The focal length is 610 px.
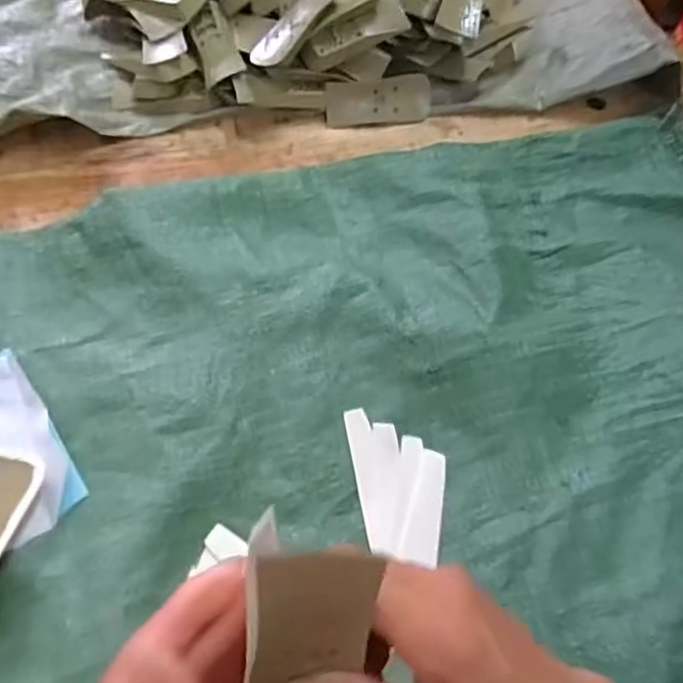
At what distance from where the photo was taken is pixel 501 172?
0.578 m

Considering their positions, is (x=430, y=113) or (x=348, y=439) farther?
(x=430, y=113)

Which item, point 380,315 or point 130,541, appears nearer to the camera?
point 130,541

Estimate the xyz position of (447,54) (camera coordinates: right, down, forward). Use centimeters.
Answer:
(11.1, -30.5, 62.0)

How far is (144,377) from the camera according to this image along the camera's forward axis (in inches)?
17.34

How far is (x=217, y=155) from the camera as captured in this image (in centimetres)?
57.4

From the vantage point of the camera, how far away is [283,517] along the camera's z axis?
43.0 centimetres

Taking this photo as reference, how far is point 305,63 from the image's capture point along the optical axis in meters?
0.578

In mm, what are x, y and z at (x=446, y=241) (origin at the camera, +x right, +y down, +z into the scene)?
(90, -90, 527)

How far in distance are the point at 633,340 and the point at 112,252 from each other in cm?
42.9

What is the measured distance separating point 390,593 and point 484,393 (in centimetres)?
24.8

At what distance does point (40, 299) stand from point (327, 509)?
278 millimetres

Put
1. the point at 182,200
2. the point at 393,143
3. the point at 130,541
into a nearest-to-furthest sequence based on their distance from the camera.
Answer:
the point at 130,541, the point at 182,200, the point at 393,143

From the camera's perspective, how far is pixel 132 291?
0.475m

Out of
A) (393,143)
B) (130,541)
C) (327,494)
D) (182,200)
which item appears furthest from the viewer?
(393,143)

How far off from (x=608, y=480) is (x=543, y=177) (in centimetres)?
29.1

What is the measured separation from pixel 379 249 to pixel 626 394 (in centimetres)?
22.9

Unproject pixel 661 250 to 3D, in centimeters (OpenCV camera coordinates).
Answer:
(28.9, -8.6, 55.6)

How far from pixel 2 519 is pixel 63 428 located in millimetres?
67

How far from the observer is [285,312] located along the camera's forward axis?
1.562ft

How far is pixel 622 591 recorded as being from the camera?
42.8 cm

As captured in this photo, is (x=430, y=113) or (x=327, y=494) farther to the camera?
(x=430, y=113)

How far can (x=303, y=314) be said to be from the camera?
47.6 cm
